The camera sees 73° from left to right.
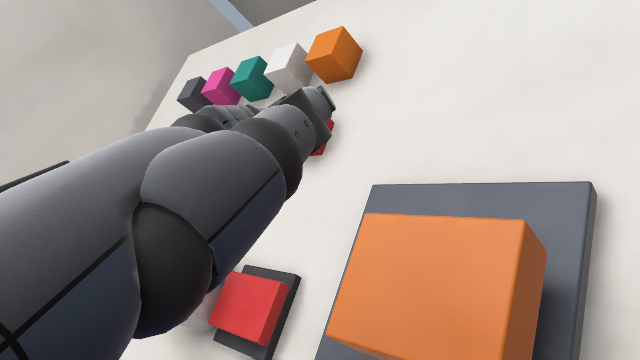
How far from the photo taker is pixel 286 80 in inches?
22.68

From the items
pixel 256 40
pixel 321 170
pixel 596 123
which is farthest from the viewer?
pixel 256 40

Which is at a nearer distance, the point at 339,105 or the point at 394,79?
the point at 394,79

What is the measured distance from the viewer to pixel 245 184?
85 millimetres

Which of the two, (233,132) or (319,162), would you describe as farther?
(319,162)

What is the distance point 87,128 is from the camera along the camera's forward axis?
2.905 ft

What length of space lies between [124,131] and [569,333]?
0.919m

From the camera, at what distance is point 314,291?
0.388 meters

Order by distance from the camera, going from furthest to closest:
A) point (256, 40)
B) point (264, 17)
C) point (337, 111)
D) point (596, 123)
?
point (264, 17) → point (256, 40) → point (337, 111) → point (596, 123)

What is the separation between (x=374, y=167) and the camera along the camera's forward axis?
1.382 ft

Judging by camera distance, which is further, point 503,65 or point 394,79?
point 394,79

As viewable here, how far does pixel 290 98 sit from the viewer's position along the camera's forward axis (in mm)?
124

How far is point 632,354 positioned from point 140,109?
961 mm

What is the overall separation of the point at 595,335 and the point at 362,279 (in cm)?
13.3

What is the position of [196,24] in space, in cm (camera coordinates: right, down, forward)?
(-30.5, -38.4, 107.0)

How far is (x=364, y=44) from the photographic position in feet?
1.795

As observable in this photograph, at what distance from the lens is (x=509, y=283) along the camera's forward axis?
0.658 feet

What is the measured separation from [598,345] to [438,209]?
130 millimetres

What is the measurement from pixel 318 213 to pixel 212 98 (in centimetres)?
35.0

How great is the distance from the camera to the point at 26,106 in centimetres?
81.0

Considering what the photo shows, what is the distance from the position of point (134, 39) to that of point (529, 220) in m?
0.934

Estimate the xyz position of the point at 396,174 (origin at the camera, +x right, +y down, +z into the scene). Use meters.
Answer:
(0.070, -0.005, 0.398)

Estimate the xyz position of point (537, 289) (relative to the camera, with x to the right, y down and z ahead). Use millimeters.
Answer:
(111, 56, 221)
